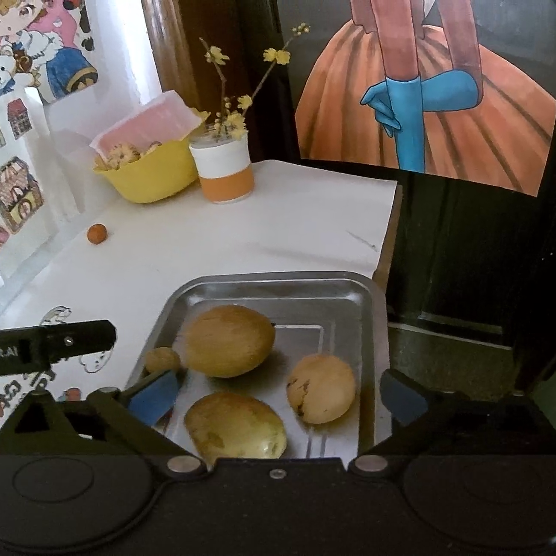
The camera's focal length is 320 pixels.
Input: Hey, how wide's the larger tan fruit at (228, 340)?
Output: 3 inches
Input: Which object lies further away from the lens, the orange-and-white cup or the metal tray?
Output: The orange-and-white cup
Input: which of the yellow bowl and the larger tan fruit at (228, 340) does the camera see from farther away
Output: The yellow bowl
